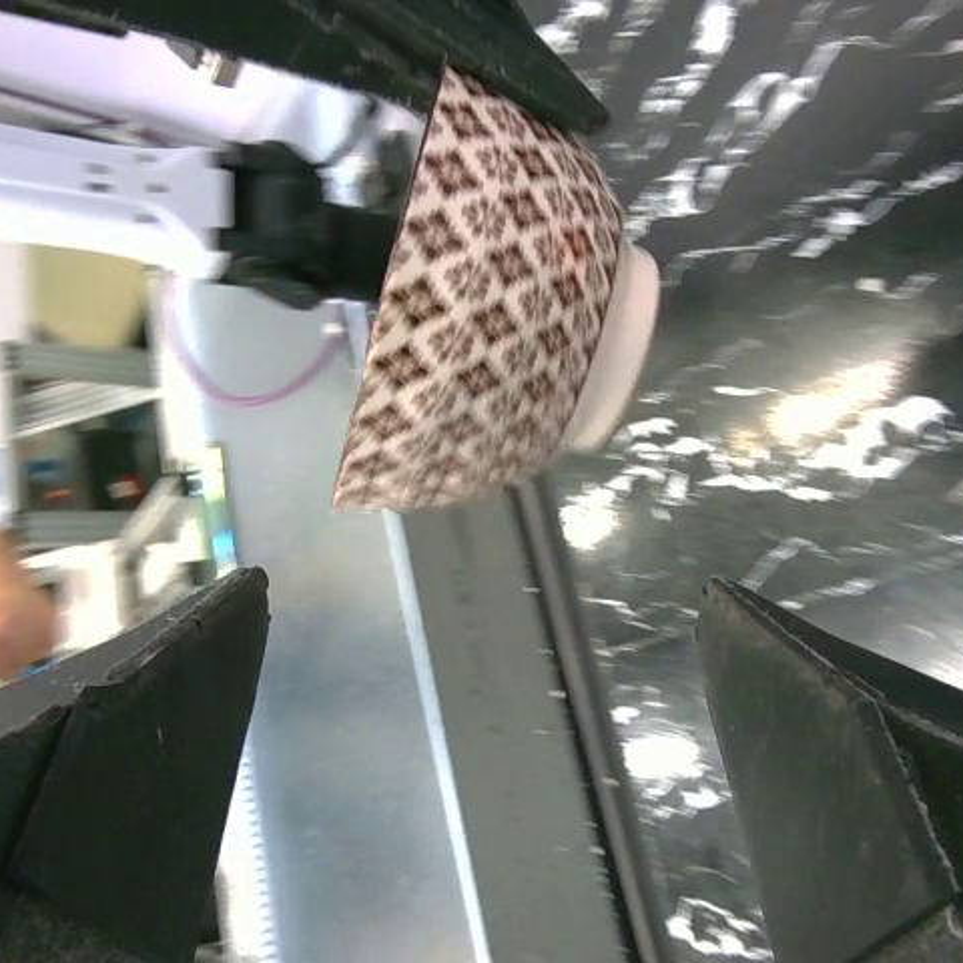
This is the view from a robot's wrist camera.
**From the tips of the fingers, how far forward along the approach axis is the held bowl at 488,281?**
1.9 inches

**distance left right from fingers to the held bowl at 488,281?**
Right: 0.1 inches

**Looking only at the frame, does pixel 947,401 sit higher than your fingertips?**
Yes

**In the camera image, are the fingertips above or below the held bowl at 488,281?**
Below

